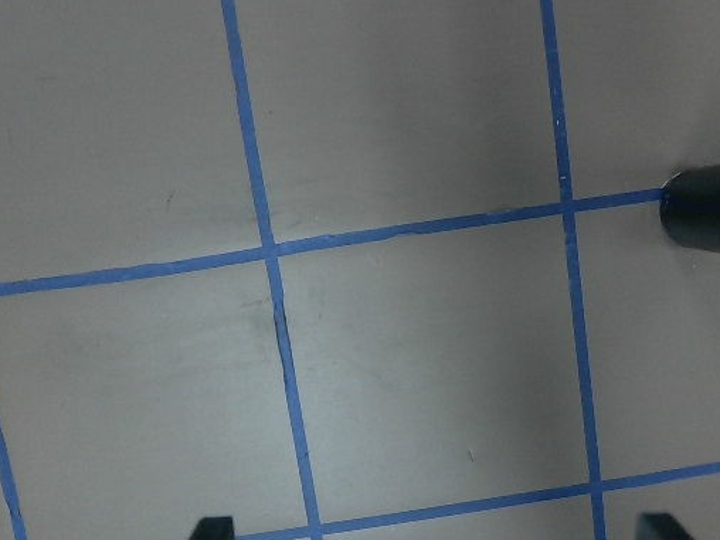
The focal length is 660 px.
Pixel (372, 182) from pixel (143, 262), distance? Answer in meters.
0.19 m.

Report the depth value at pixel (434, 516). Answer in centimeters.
55 cm.

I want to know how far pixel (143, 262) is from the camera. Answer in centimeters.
53 cm.

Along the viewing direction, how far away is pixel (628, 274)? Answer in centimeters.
53 cm.

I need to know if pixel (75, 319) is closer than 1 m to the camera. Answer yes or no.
Yes.

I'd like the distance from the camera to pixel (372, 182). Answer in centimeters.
52 cm.

